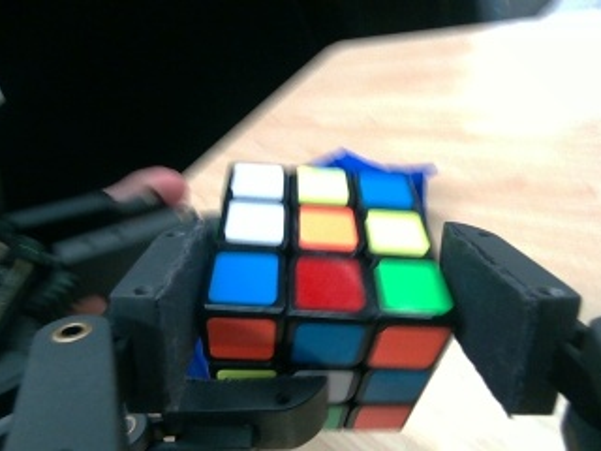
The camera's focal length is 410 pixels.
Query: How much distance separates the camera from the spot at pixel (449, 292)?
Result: 91 millimetres.
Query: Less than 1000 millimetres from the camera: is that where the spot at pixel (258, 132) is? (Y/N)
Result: Y.
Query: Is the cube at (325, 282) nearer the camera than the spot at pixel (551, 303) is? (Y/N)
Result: N.
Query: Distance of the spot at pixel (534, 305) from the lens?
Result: 65 millimetres.
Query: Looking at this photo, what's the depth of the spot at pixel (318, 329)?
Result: 96 millimetres.
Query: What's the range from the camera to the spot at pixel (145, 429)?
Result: 93 millimetres.
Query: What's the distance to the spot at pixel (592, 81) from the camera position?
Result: 331 millimetres.
